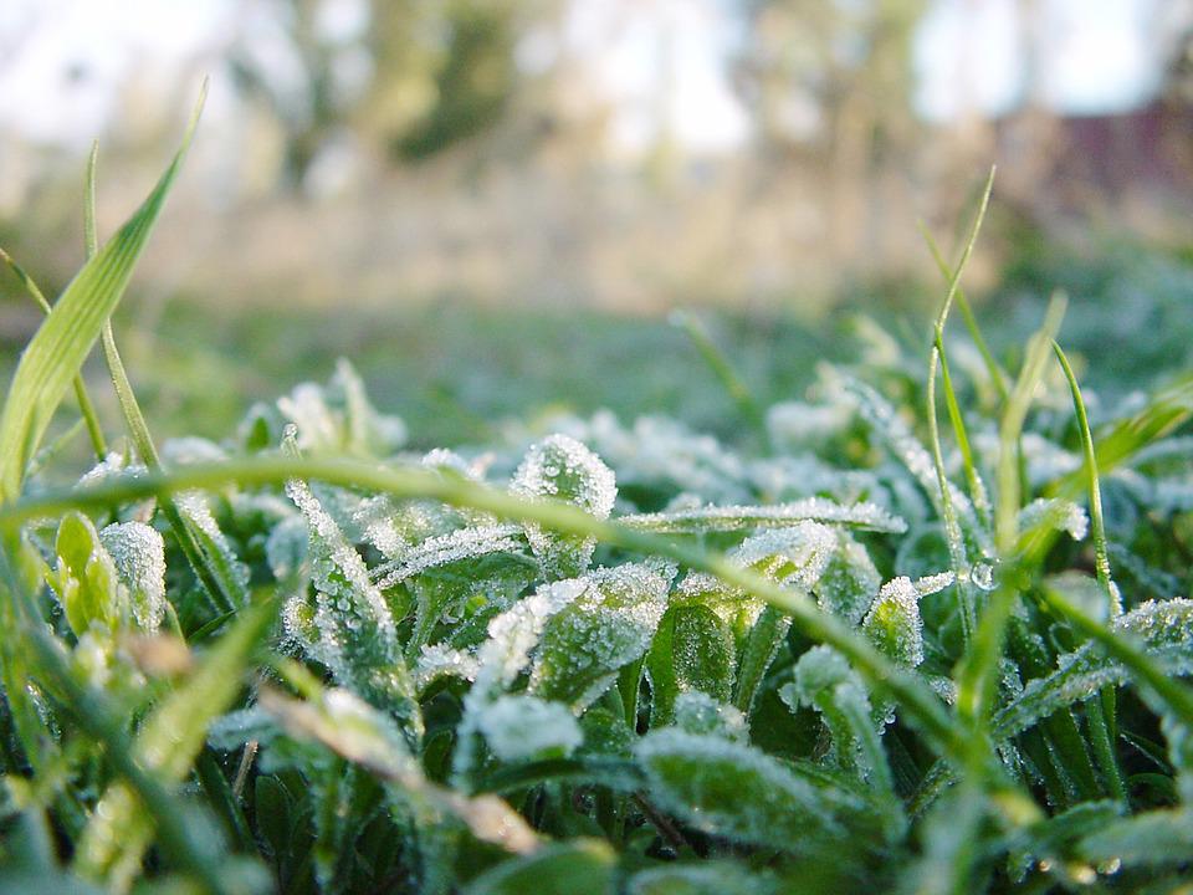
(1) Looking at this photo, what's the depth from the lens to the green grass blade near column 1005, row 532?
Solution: 4.5 inches.
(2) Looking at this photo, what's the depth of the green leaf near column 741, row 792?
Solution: 4.4 inches.
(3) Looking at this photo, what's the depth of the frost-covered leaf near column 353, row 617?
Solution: 4.9 inches.
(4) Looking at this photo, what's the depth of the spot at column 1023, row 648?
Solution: 5.5 inches.
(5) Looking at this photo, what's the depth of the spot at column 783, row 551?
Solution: 5.2 inches.
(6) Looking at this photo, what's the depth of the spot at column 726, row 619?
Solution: 5.2 inches.
